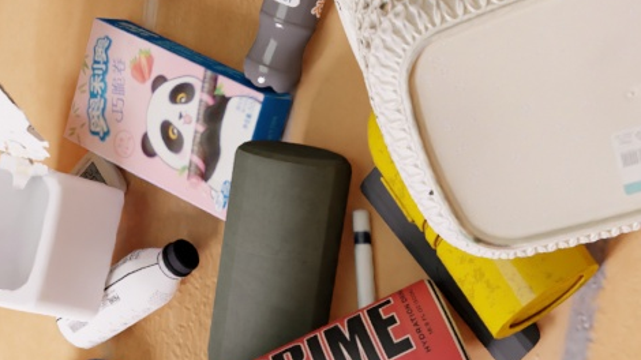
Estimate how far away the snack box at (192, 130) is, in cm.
82.3
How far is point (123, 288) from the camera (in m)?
0.829
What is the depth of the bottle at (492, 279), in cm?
70.1
